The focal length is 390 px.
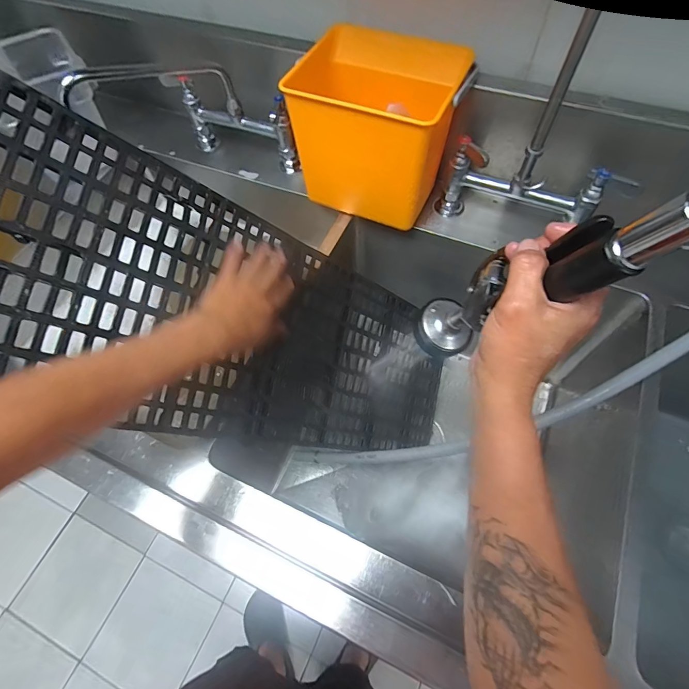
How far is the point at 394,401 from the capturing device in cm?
78.2

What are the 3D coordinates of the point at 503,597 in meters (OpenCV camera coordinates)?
(0.107, 0.170, 0.265)

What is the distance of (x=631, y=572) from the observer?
0.446 meters

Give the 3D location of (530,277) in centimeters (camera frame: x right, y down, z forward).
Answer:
(12.6, -4.5, 26.5)

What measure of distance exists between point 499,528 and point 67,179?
1.642ft

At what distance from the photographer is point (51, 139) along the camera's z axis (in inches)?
15.10

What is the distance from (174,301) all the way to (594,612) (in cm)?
60.3

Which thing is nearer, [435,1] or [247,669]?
[247,669]

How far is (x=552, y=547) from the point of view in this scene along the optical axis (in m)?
0.270

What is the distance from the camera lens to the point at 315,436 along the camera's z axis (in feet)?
2.068

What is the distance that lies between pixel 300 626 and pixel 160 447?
93.8cm

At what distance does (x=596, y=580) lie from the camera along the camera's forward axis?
0.475 meters

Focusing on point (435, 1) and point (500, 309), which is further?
point (435, 1)

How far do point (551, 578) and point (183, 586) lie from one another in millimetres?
1297

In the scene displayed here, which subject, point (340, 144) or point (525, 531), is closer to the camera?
point (525, 531)

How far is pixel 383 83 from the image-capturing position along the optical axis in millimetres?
586

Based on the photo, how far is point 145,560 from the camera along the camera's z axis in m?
1.247

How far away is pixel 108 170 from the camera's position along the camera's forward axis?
1.373ft

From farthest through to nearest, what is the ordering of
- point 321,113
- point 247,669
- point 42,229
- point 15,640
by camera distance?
point 15,640, point 247,669, point 321,113, point 42,229

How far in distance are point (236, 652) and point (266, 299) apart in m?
0.720

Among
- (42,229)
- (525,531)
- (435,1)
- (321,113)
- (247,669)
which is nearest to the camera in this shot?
(525,531)

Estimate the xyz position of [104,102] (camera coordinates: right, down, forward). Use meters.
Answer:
(-0.532, -0.538, 0.872)

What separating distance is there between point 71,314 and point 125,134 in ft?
2.072
